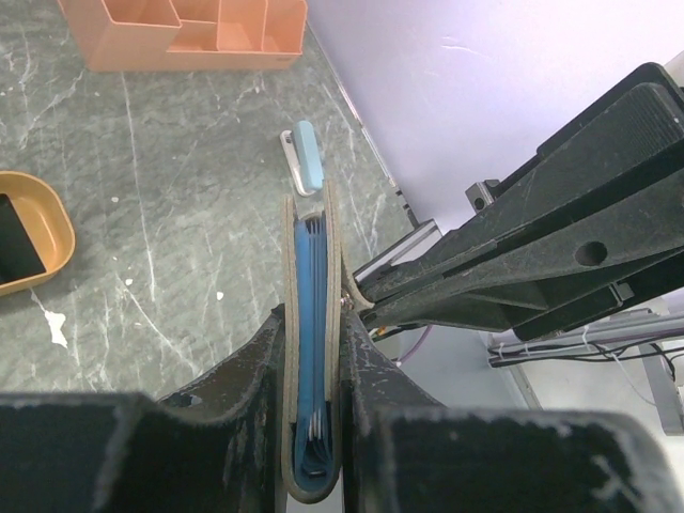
Query: What is the distance between the surface at (457,93) and the surface at (368,71), measured point to point?
Result: 0.184 meters
Query: What is the distance between the surface at (329,315) and the surface at (549,284), measured point to point?
Result: 0.110 meters
Query: What is the distance between the surface at (50,142) and the surface at (640,319), measured point to point?
Result: 0.858 meters
Query: Tell me the distance from the camera to the surface at (329,315).
Result: 0.109 meters
Query: What depth would a depth sensor at the camera report for the surface at (640,319)?
Result: 0.738 meters
Query: From the camera, how far is the surface at (50,142)?
Result: 0.482 meters
Query: What's the z-distance of the surface at (368,71) from the camera?
Result: 0.872 meters
